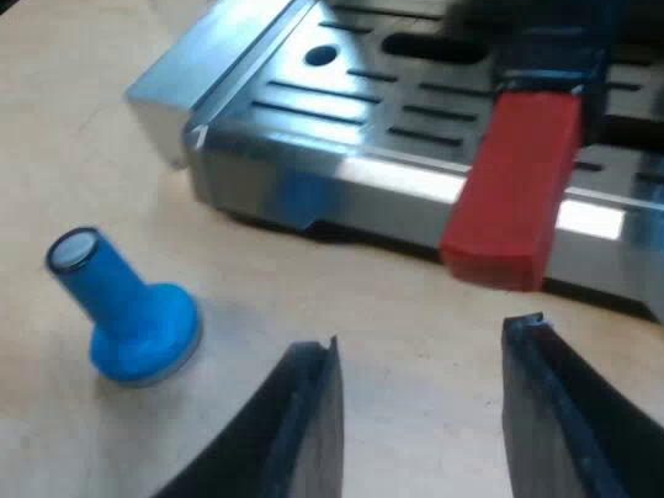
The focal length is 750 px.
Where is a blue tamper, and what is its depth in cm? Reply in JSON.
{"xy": [123, 313], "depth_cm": 32.2}
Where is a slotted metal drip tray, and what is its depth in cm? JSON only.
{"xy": [370, 116], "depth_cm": 34.0}
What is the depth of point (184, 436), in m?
0.318
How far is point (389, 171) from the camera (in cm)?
31.7
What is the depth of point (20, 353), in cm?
37.1
